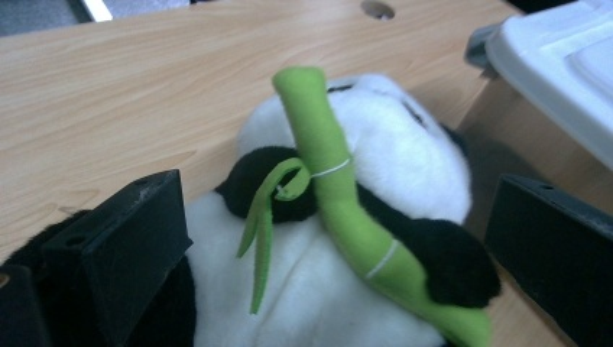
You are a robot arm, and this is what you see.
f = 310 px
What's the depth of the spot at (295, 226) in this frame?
approx. 4.9 in
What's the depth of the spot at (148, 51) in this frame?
approx. 12.2 in
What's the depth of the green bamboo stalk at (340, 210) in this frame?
approx. 4.6 in
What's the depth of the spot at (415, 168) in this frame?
approx. 5.8 in
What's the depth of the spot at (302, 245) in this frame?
approx. 4.8 in
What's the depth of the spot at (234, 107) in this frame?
approx. 11.2 in
